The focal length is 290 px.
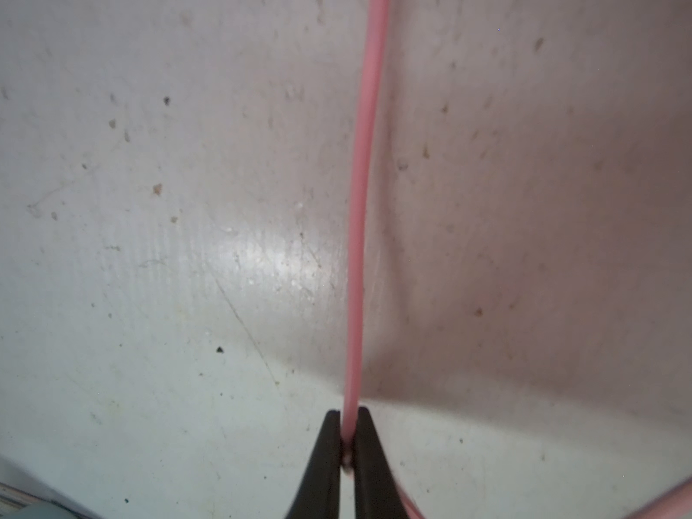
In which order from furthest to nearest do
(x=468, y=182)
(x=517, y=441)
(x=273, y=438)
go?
(x=273, y=438) > (x=517, y=441) > (x=468, y=182)

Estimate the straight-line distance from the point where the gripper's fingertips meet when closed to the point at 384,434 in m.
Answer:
0.02

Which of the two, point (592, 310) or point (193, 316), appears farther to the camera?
point (193, 316)

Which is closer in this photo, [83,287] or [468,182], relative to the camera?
[468,182]

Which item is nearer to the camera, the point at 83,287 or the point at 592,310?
the point at 592,310

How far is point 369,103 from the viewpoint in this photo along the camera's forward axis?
7.0 cm

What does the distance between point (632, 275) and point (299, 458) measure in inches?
5.11

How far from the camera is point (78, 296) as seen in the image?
4.60 inches

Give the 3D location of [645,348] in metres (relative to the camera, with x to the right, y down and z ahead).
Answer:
(0.080, 0.022, 0.078)

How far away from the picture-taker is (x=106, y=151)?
0.09 m

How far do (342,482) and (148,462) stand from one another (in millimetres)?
145

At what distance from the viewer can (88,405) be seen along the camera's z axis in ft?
0.47

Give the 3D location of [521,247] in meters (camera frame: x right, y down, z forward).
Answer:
(0.046, -0.003, 0.075)

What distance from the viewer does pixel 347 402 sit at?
94 mm

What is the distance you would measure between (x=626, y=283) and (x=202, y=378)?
143mm

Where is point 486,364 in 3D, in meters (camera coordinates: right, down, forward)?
(0.043, 0.030, 0.090)

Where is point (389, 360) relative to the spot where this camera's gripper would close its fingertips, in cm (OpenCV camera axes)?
(1.5, -1.9, 0.2)

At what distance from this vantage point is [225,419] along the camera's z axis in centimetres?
12.6

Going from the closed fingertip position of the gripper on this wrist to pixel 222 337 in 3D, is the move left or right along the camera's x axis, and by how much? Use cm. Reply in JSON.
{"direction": "left", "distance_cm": 4.5}

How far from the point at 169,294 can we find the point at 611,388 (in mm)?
145

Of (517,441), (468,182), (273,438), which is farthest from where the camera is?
(273,438)

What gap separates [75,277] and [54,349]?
47mm

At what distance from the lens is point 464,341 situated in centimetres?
8.9

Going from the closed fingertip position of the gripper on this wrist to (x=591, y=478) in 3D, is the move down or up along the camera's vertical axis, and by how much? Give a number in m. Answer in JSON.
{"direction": "down", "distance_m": 0.018}

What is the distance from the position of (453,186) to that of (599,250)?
0.127 ft

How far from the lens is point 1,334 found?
0.14 meters

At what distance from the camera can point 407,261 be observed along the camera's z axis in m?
0.08
